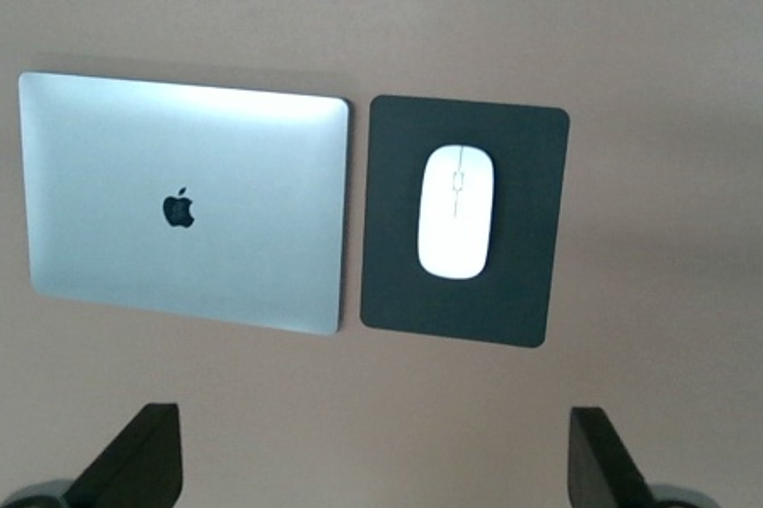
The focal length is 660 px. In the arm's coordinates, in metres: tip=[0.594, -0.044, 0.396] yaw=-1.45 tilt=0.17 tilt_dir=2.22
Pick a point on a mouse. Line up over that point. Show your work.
Mouse: at (457, 212)
Where the gripper would land: (472, 186)
Gap right in the image: about -0.013 m
Gap up in the image: about -0.022 m
Image right, in the arm's axes = (cos(yaw), sin(yaw)) = (cos(-1.45), sin(-1.45)) = (0.121, -0.993)
Image up, in the arm's axes = (-sin(yaw), cos(yaw)) = (0.993, 0.121)
Move = gap right * image right + gap up * image up = -0.013 * (0.121, -0.993) + (-0.022) * (0.993, 0.121) = (-0.023, 0.010) m
Target = tip + move = (0.594, -0.044) + (-0.023, 0.010) = (0.571, -0.034) m
Distance to move = sqrt((-0.023)^2 + 0.010^2) = 0.025 m
Lined up to begin with (within 0.02 m)? 0.025 >= 0.02, so no
